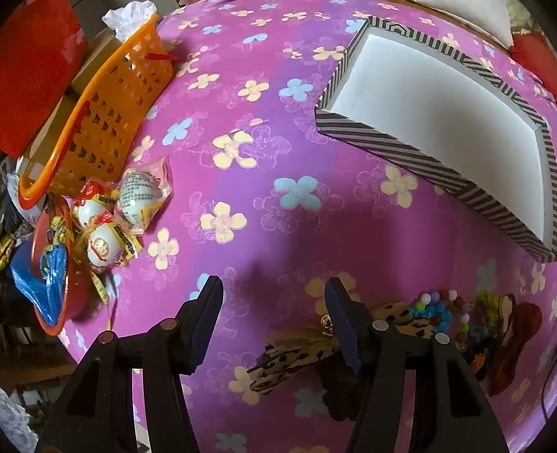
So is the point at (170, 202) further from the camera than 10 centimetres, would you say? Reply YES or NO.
YES
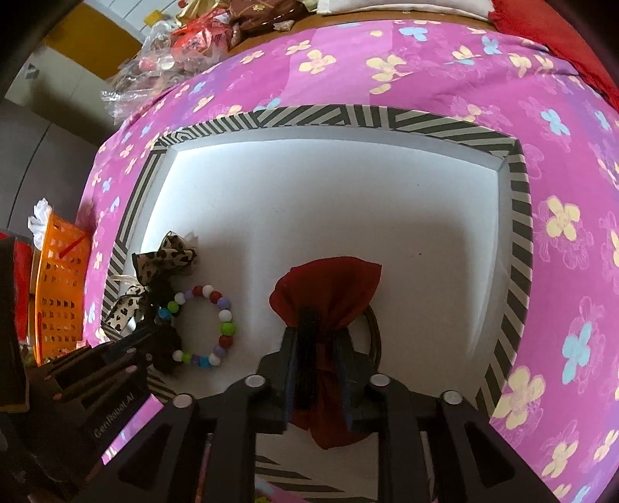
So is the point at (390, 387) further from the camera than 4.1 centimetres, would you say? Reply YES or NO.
YES
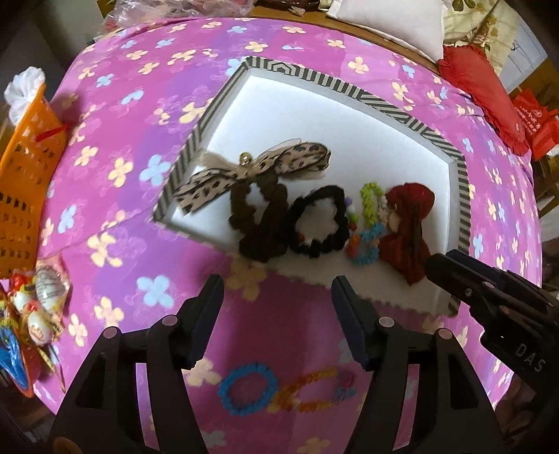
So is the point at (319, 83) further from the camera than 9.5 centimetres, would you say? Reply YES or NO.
YES
